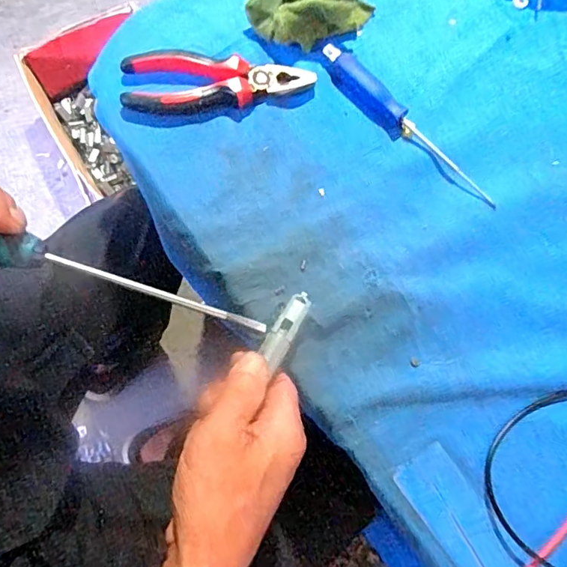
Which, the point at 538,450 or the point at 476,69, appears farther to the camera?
the point at 476,69

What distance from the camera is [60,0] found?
3.815 feet

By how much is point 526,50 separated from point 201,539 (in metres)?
0.48

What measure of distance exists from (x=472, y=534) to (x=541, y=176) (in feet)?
0.92

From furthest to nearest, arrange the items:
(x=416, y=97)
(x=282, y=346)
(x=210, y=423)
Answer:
(x=416, y=97) > (x=282, y=346) > (x=210, y=423)

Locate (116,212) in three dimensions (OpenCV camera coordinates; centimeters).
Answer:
(-19.6, -8.4, 55.9)

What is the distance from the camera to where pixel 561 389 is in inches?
14.73

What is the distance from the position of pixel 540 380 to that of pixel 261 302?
8.28 inches

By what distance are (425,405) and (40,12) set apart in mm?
1301

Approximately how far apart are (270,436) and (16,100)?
1.10m

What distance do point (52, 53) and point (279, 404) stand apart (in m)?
0.95

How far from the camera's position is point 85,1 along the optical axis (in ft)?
3.93

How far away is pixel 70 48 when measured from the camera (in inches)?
37.64

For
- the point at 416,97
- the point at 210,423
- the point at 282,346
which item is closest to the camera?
the point at 210,423

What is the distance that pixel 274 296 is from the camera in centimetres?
36.9

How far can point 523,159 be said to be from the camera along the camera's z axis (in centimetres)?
42.4

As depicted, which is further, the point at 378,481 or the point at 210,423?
the point at 378,481

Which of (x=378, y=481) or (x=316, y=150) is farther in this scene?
(x=316, y=150)

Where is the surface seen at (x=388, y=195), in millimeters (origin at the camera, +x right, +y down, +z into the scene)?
(85, -72, 402)

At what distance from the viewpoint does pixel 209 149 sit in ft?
1.31

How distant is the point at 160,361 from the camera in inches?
37.79

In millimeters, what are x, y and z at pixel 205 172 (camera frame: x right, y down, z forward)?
(-64, -91, 393)

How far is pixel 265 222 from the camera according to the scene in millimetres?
387
